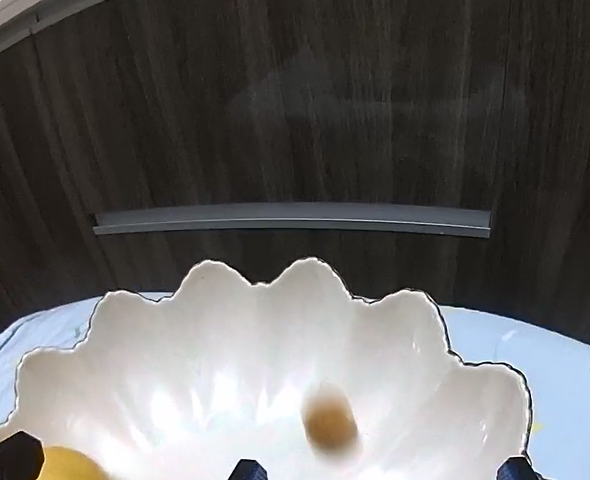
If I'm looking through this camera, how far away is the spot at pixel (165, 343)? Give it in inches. 9.7 inches
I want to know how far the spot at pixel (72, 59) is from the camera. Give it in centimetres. 51.0 centimetres
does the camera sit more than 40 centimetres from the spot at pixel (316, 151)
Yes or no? Yes
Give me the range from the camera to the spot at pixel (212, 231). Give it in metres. 0.609 metres
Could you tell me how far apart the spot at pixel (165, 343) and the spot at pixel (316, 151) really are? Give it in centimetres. 32.0 centimetres
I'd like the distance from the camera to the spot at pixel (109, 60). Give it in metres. 0.501 metres
